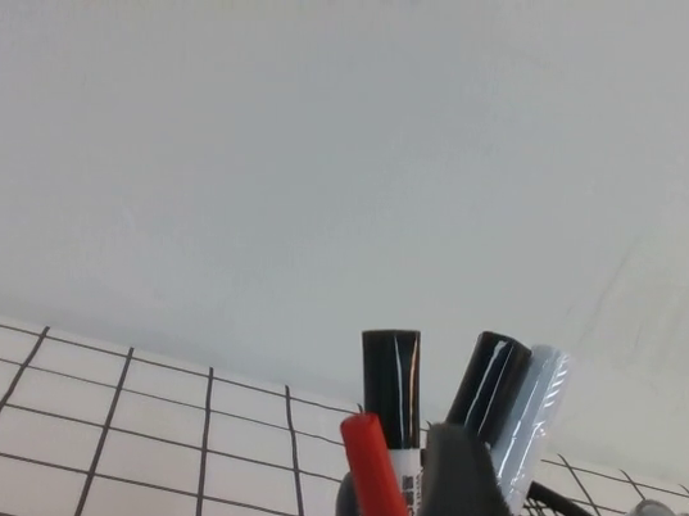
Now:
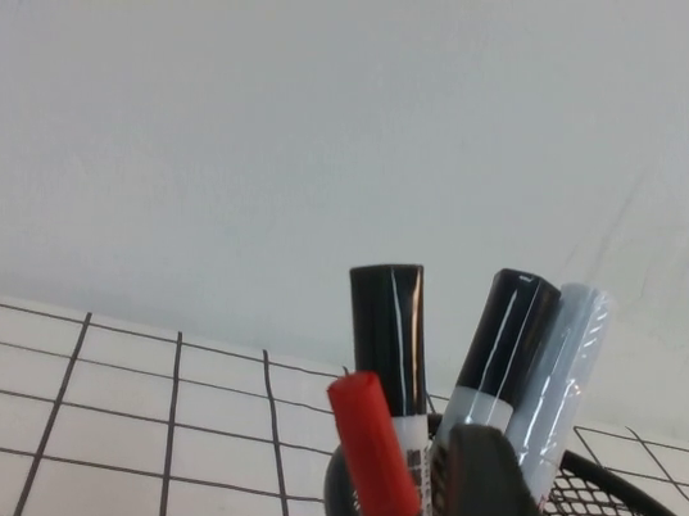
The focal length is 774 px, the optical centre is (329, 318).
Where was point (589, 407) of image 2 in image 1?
[584, 450]
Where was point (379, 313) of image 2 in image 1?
[383, 368]
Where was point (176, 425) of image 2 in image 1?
[208, 451]
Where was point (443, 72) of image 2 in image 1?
[454, 145]
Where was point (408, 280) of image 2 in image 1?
[407, 344]
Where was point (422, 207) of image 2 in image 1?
[433, 262]
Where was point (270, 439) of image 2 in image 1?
[290, 467]
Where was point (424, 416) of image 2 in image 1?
[417, 450]
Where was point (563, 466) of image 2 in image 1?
[531, 495]
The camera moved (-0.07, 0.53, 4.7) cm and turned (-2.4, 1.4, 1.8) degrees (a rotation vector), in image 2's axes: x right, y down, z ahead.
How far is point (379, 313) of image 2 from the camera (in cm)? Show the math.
Same point in image 1: (383, 368)
Lens distortion: small
With the camera's turn undone = (383, 368) rotated by (2.4, -1.4, -1.8) degrees = (365, 334)
Shift in y = 334 - 313 = 21 px
Pixels from centre = 334 - 318 = 16 px
Depth = (focal length × move down - pixels from centre × move ahead) / shift = (774 × 0.53 - 16 × 4.7) / 21 = (410.22 - 75.2) / 21 = 335.02 / 21 = 16.0 cm
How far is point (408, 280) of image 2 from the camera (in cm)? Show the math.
Same point in image 1: (407, 344)
Lens distortion: small
With the camera's turn undone = (407, 344) rotated by (2.4, -1.4, -1.8) degrees = (388, 309)
Shift in y = 309 - 280 = 29 px
Pixels from centre = 309 - 318 = -9 px
Depth = (focal length × move down - pixels from centre × move ahead) / shift = (774 × 0.53 - (-9) × 4.7) / 29 = (410.22 - (-42.3)) / 29 = 452.52 / 29 = 15.6 cm
